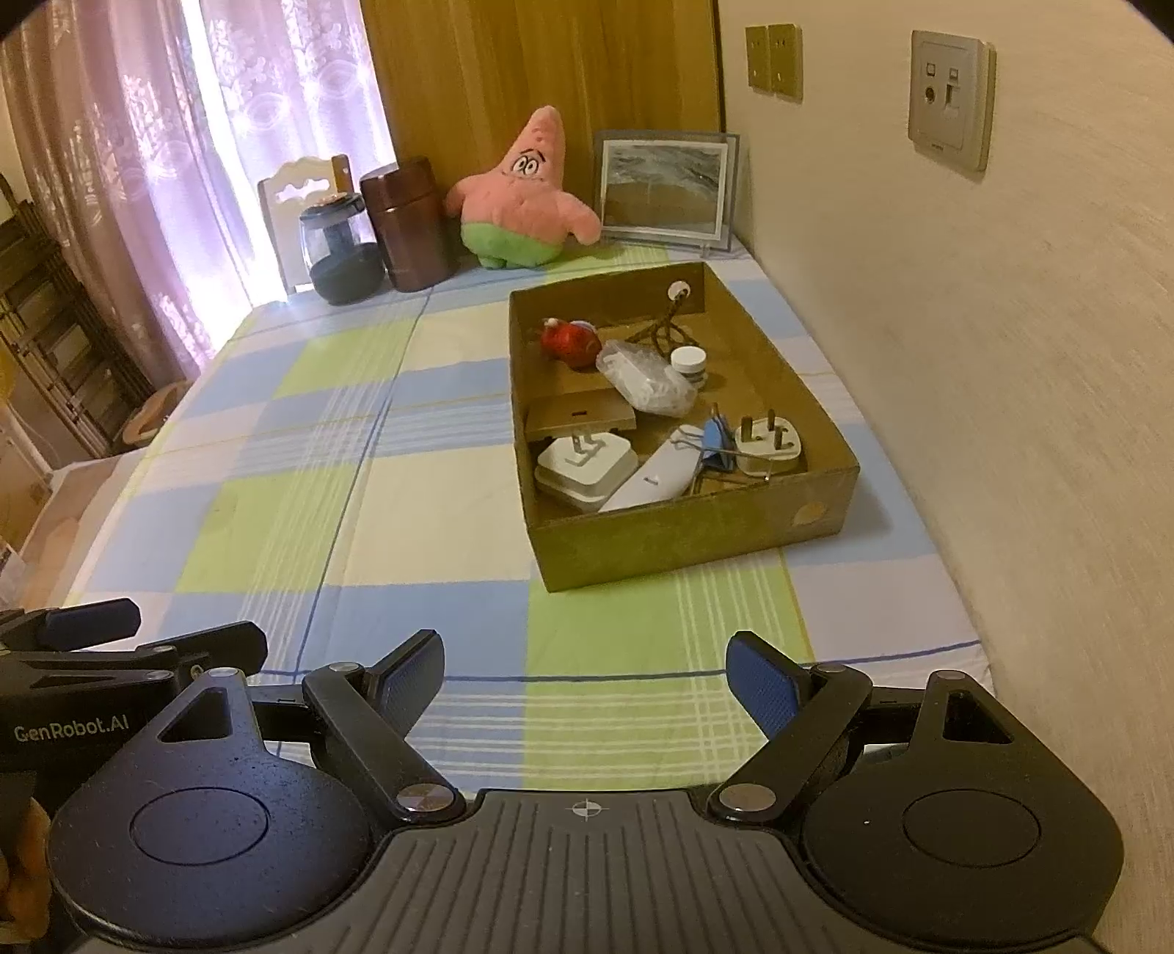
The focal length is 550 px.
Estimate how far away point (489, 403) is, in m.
0.522
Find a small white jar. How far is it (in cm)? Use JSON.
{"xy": [690, 362], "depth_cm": 46.4}
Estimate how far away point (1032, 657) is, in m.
0.228
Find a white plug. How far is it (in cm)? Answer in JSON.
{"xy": [766, 445], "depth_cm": 39.9}
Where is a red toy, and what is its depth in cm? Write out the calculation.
Position in the image: (571, 340)
Edges: (562, 363), (578, 321)
Span in the image = √((578 - 562)² + (363 - 321)²) = 45 px
Real span ≈ 4.4 cm
Distance from the camera = focal length · real span / span in the image = 550 · 4.4 / 45 = 53.8 cm
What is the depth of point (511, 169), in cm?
66.3
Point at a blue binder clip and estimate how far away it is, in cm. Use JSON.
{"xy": [714, 439], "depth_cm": 41.0}
